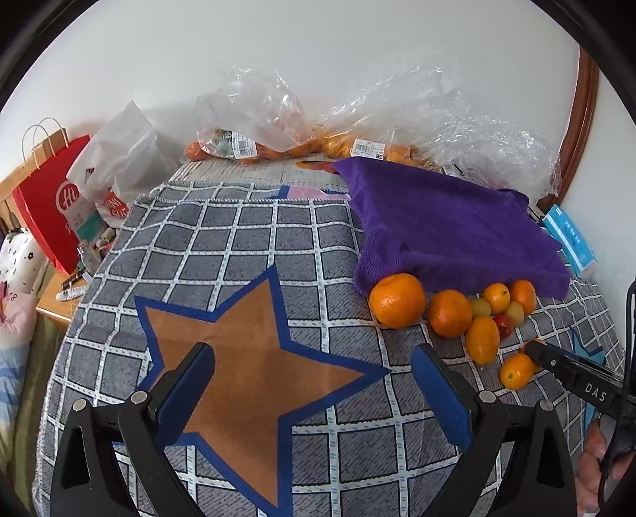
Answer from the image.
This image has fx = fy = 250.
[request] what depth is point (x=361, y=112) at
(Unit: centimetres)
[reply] 35.3 cm
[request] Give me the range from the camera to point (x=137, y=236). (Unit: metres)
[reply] 0.217 m
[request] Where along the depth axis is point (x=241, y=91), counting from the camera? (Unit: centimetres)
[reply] 22.7 cm
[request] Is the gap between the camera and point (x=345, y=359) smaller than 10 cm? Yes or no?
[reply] no
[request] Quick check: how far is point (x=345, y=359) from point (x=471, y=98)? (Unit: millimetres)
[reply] 581 mm
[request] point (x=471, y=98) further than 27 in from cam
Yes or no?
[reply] no
